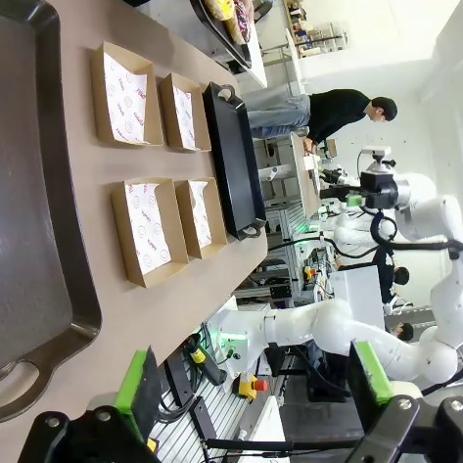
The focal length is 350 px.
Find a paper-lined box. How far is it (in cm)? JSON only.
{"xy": [149, 226], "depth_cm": 51.7}
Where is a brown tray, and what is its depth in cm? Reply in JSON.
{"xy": [23, 293], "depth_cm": 27.8}
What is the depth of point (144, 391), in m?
0.11
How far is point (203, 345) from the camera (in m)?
0.91
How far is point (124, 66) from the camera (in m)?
0.48
